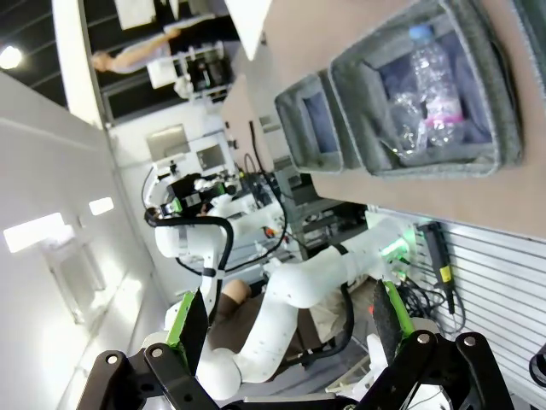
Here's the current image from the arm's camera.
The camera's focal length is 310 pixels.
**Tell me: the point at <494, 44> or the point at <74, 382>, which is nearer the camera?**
the point at <494, 44>

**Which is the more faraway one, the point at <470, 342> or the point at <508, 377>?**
the point at <508, 377>

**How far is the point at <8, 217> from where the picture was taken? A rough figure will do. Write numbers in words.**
one hundred sixty-seven centimetres

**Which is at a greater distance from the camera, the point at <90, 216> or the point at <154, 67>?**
the point at <154, 67>

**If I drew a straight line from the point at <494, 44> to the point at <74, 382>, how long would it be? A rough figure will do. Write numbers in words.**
two hundred fifty-five centimetres

